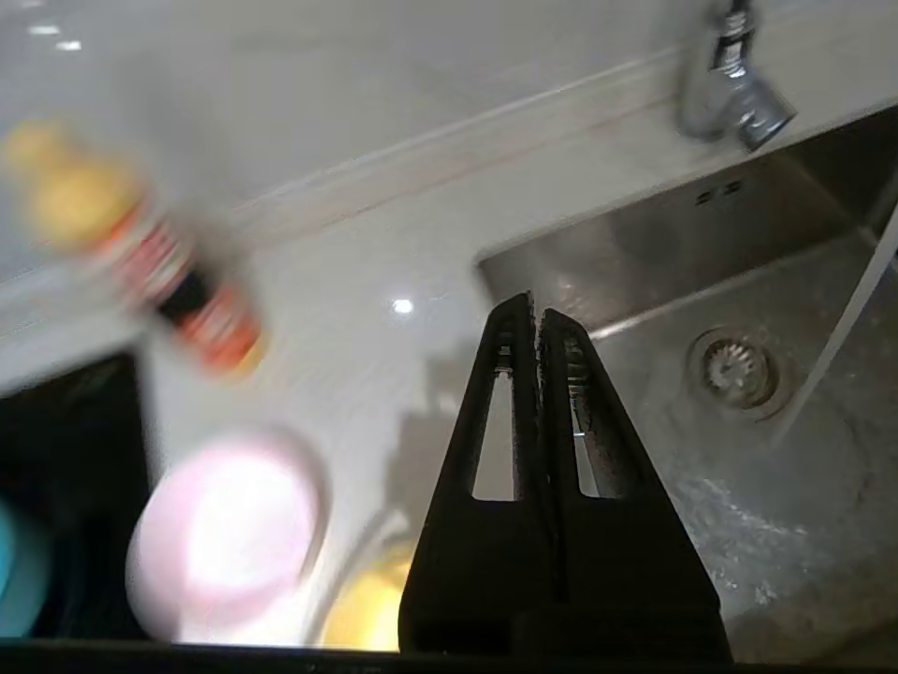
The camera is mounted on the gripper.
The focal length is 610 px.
The pink bowl is roughly 13.9 cm across.
Looking through the camera, the pink bowl is about 43.6 cm away.
